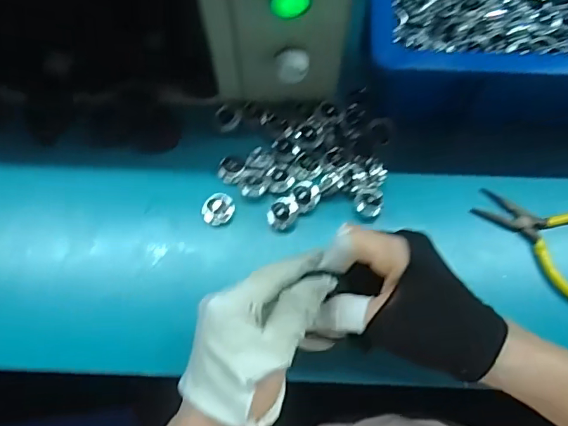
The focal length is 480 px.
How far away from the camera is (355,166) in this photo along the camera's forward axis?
41.1 centimetres

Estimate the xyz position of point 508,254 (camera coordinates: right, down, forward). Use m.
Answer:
(0.190, 0.035, 0.406)

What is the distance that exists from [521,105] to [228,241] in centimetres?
30.2

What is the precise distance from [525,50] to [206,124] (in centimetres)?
28.3

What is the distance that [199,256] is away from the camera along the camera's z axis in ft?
1.330

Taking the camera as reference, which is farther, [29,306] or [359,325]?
[29,306]

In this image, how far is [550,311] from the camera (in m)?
0.391

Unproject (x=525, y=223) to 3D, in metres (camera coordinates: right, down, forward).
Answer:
(0.204, 0.009, 0.405)

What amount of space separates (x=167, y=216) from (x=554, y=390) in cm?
31.1

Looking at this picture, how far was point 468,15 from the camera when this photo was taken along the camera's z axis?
17.13 inches

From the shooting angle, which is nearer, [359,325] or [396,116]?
[359,325]

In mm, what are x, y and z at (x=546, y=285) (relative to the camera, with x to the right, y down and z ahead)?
(217, 60, 396)

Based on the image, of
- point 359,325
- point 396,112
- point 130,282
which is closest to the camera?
point 359,325

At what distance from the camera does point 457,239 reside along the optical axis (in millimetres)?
413

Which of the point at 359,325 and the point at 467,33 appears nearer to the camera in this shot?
the point at 359,325

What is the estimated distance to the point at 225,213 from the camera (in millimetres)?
406

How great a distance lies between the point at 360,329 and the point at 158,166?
241 millimetres

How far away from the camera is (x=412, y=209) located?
42.3 cm

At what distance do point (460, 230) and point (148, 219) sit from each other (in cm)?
27.1

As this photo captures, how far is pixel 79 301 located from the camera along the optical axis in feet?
1.319

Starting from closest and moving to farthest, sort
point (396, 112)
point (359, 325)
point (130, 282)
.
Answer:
point (359, 325), point (130, 282), point (396, 112)

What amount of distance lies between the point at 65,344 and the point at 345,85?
327 millimetres

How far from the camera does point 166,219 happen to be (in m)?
0.417
